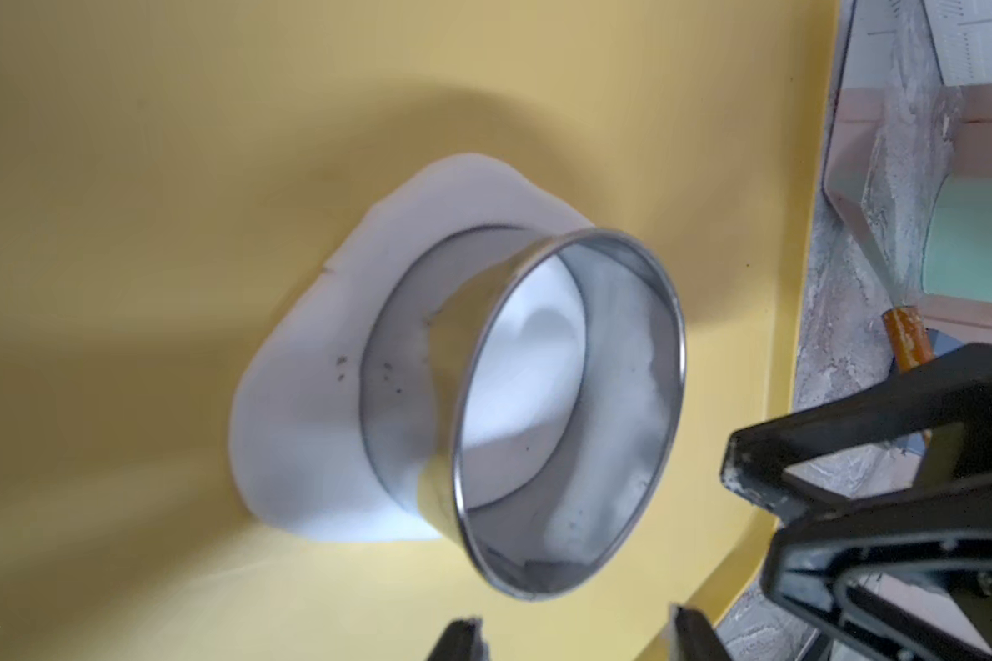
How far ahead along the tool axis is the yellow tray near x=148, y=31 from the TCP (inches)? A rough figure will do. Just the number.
1

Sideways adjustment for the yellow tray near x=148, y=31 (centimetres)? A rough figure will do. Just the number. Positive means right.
-6

